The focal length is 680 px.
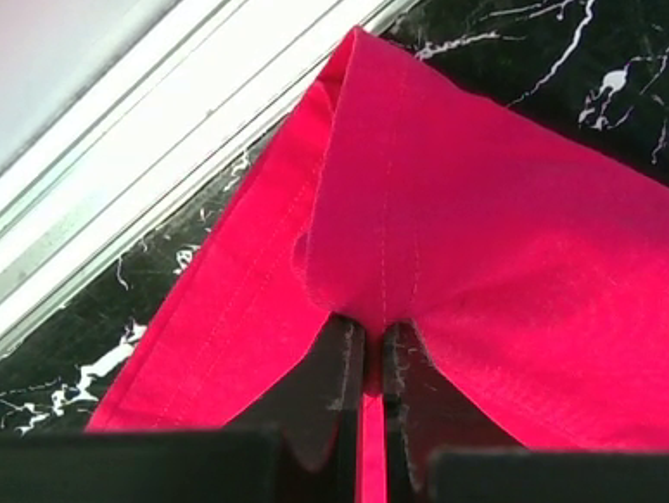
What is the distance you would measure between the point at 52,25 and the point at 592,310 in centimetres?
19.5

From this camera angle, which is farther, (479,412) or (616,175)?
(616,175)

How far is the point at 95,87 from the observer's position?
263 millimetres

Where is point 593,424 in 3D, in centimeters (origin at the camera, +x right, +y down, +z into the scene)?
(7.7, 5.1, 19.6)

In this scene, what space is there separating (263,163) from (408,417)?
0.447ft

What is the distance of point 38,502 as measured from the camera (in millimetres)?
33

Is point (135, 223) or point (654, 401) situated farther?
point (135, 223)

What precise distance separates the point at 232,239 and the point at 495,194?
0.292 ft

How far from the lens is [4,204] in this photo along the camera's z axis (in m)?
0.287

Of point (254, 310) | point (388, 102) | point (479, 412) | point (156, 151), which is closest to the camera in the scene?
point (479, 412)

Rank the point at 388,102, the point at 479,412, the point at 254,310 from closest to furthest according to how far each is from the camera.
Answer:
the point at 479,412 → the point at 388,102 → the point at 254,310

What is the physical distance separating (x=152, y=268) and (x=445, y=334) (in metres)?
0.105

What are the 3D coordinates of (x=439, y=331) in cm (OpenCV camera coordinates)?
(3.0, 2.2, 18.8)

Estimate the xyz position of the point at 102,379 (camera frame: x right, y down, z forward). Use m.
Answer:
(-0.084, 0.047, 0.253)

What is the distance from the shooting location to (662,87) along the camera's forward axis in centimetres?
18.7

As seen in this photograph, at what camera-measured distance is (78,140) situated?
0.271 m

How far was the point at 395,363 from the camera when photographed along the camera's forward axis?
0.111 meters

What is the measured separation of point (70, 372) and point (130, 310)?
37 mm

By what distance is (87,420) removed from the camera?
26.1 centimetres

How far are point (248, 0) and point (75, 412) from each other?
0.540 ft

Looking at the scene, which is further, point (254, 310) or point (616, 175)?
point (254, 310)

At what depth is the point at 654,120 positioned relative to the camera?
0.190 m

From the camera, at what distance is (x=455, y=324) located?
18.8cm
